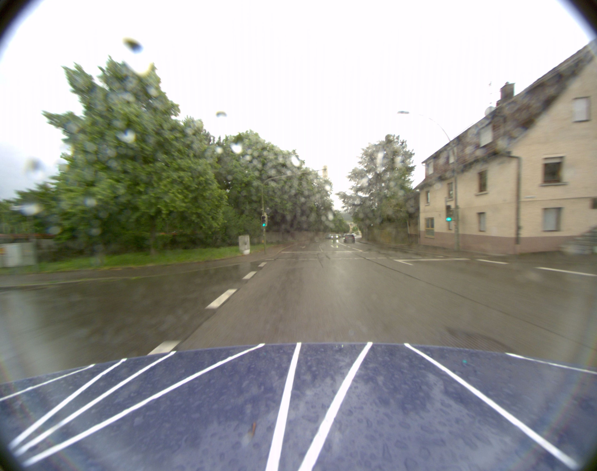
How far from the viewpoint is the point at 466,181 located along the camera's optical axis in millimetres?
14516

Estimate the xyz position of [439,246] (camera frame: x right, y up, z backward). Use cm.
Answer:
(1243, -76, -1868)

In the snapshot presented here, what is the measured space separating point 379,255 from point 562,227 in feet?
30.4

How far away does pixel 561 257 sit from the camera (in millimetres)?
10060

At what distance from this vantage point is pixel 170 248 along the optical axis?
1774 centimetres

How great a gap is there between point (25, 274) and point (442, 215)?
84.7 ft

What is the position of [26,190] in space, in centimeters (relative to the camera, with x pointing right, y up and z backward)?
(-1373, 237, -1053)

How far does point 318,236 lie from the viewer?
6239cm

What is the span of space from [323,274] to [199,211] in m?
7.78

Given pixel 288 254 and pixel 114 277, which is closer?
pixel 114 277

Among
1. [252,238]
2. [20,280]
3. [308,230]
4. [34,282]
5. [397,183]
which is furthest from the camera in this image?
[308,230]

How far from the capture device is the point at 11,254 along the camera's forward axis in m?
9.08

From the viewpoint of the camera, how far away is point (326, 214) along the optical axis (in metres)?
63.5

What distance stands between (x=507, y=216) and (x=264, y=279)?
13.0 meters

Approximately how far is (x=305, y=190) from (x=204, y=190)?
20.9m

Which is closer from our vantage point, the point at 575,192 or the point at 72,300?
the point at 72,300

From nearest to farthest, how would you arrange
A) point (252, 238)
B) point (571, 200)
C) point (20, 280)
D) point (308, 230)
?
point (20, 280) < point (571, 200) < point (252, 238) < point (308, 230)

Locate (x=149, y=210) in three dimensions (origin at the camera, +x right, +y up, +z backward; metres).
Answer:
(-6.86, 1.26, -9.57)

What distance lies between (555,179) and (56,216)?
27171 mm

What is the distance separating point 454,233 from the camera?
16.2 metres

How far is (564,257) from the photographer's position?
10026 millimetres

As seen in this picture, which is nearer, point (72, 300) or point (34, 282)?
point (72, 300)

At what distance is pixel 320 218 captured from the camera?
63297mm
